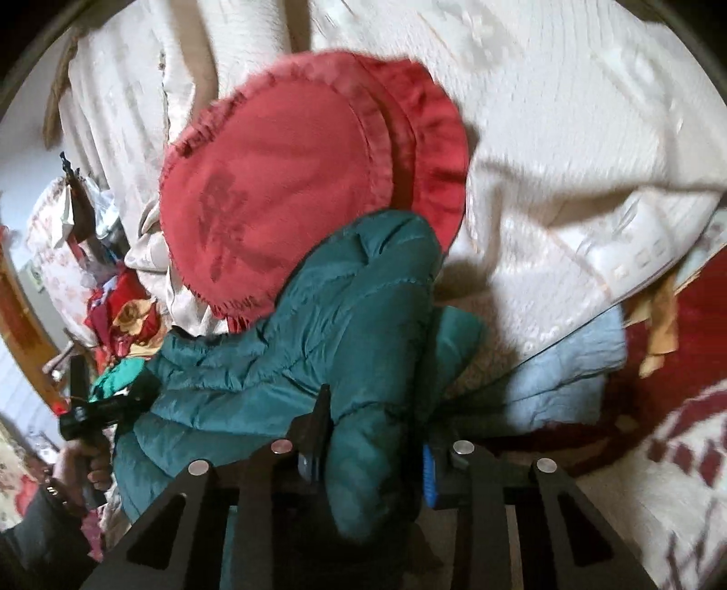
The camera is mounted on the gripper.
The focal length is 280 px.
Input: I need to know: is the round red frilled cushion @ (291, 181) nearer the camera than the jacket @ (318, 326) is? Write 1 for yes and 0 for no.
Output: 0
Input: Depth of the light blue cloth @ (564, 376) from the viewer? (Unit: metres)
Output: 0.144 metres
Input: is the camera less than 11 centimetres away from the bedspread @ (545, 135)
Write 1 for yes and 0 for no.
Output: 0
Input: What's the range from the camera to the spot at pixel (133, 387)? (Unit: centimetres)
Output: 29.0 centimetres
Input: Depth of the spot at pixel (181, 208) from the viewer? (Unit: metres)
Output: 0.286 metres
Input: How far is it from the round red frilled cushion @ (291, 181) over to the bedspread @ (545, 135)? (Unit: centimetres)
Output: 22.5 centimetres
